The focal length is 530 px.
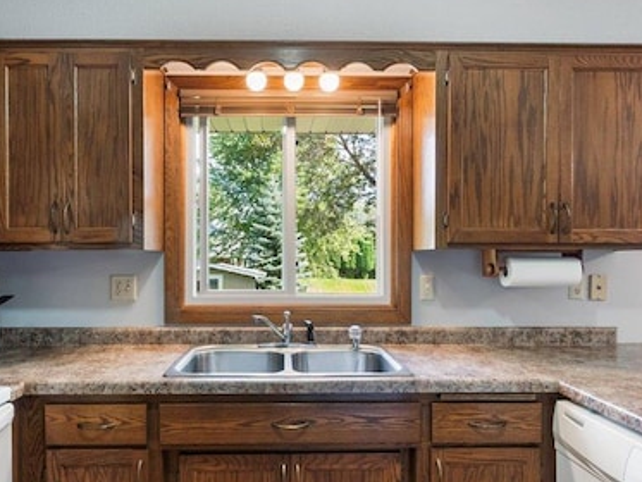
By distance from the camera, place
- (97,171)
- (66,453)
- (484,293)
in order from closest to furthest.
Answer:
(66,453) → (97,171) → (484,293)

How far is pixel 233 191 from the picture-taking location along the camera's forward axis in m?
2.42

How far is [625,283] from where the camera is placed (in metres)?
2.36

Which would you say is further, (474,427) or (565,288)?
(565,288)

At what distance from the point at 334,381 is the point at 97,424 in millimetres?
746

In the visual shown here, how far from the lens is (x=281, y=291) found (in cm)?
239

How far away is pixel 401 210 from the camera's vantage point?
231cm

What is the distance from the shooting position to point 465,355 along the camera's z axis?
2.02 m

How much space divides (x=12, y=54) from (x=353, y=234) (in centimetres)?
154

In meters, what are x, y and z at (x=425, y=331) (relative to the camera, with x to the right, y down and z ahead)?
(0.44, 0.39, 2.26)

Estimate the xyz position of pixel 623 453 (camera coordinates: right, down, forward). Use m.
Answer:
(0.74, 0.52, 1.31)

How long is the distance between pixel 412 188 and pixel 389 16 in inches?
27.3

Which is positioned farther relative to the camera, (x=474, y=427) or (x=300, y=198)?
(x=300, y=198)

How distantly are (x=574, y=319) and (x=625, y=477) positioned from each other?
1.13 m

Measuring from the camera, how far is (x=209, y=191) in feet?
7.93

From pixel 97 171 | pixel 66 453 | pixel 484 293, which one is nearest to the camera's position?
pixel 66 453

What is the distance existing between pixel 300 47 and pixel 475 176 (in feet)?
2.65

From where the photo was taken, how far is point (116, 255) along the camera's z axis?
7.32 ft

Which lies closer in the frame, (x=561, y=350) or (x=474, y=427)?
(x=474, y=427)

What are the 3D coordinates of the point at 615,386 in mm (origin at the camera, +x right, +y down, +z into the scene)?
(862, 430, 1576)

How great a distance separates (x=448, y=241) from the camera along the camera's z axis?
6.55 ft

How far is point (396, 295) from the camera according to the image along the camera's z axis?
7.56ft

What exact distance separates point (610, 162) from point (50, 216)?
82.0 inches
